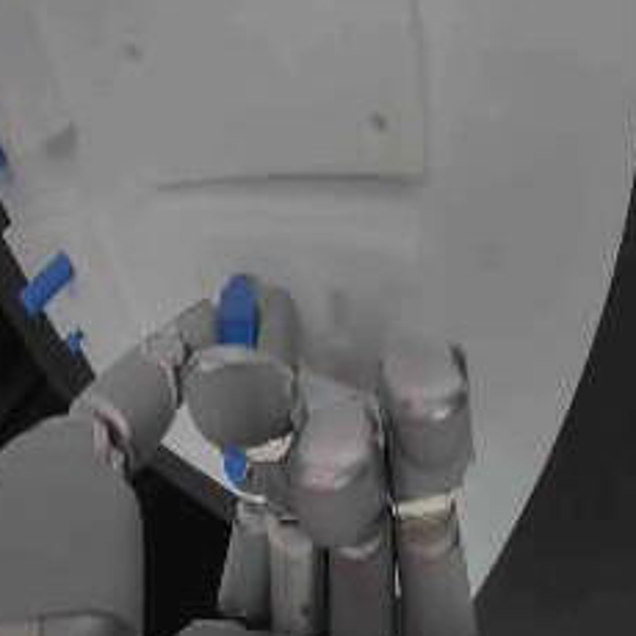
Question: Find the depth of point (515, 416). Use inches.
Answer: 4.7 inches

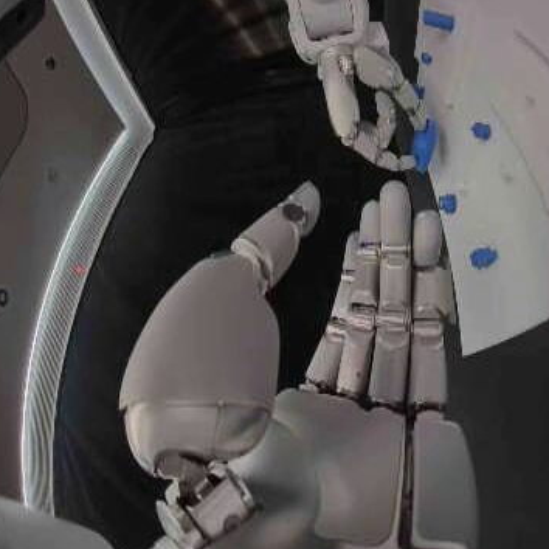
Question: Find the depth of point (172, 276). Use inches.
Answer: 35.0 inches

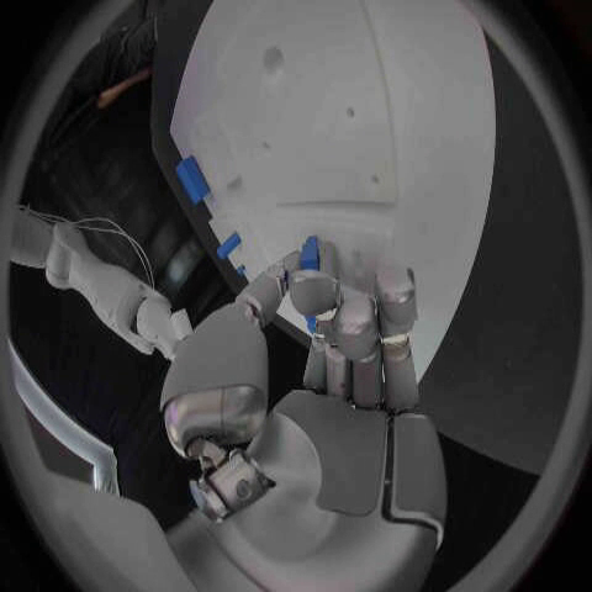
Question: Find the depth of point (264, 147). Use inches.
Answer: 4.2 inches

